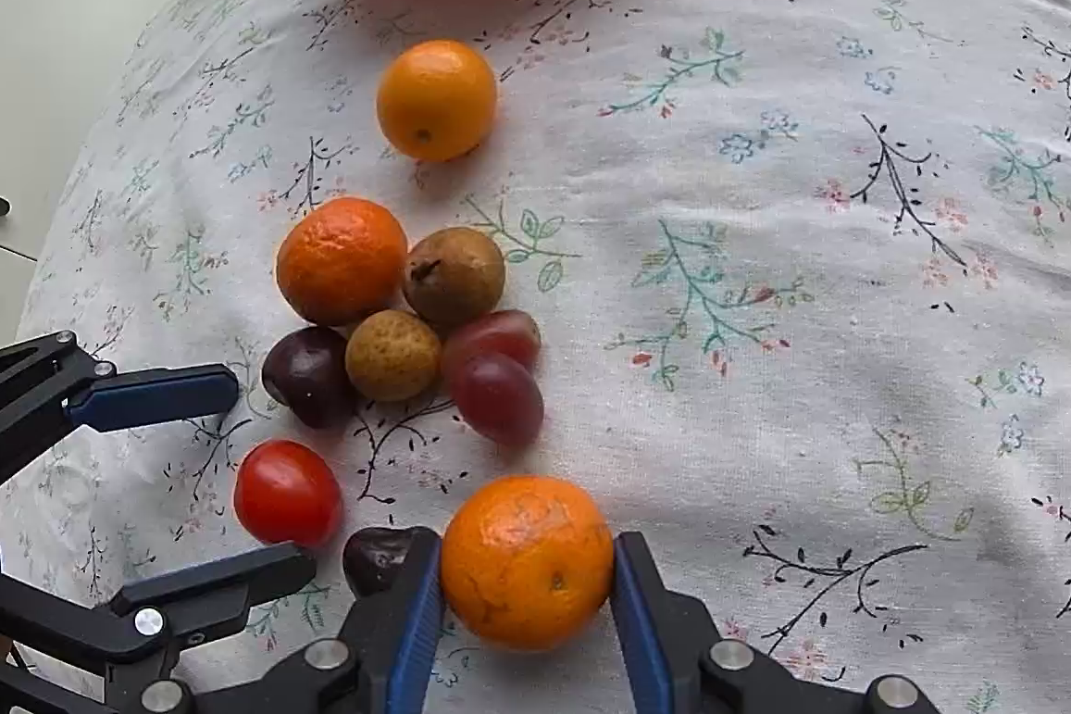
1. Would a person carrying the floral worktop seen at 849,152 over to the small mandarin seen at 527,561 have to move it toward the right or the left side of the photo?
Left.
2. Is the measured width of the small mandarin seen at 527,561 above 6.7 cm?
No.
3. Find the dark plum seen at 381,557 in the image. Is the floral worktop seen at 849,152 to the right or left of it?
Right.
4. Assuming the floral worktop seen at 849,152 stays put, should the dark plum seen at 381,557 be carried down or up in the picture to reach it?
Up.
5. When the small mandarin seen at 527,561 is moved to the floral worktop seen at 849,152, is the motion up or down in the image?
Up.
